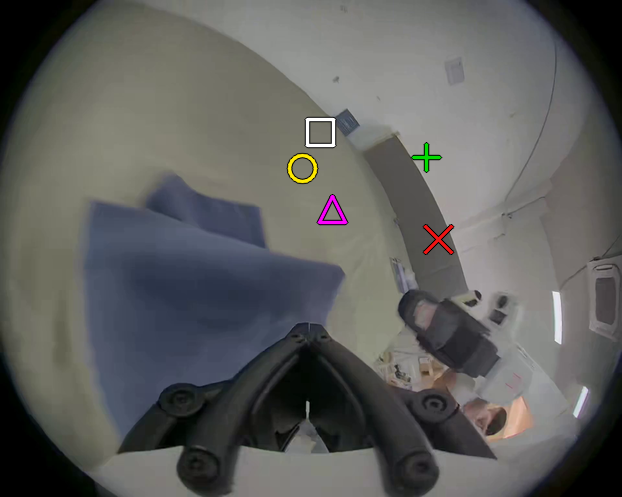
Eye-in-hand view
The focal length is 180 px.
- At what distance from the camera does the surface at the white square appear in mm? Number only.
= 559
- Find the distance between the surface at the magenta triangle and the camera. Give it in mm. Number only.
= 384
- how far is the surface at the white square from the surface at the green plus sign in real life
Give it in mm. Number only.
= 1481
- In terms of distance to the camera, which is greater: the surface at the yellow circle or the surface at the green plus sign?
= surface at the green plus sign
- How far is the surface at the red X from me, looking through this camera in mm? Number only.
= 860
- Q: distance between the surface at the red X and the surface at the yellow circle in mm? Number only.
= 899
